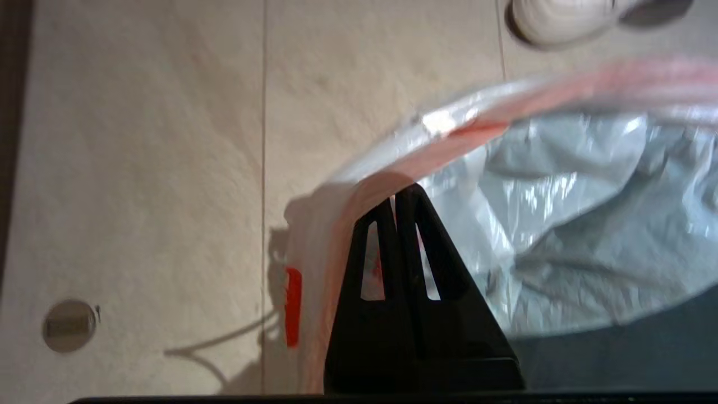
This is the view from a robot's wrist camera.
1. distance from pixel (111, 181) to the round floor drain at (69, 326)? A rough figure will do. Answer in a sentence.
They're about 7 inches apart.
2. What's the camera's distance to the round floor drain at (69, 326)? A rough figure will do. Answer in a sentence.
I'd say 18 inches.
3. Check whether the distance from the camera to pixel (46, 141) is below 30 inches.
Yep.
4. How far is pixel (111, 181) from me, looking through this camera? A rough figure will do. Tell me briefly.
19 inches, roughly.
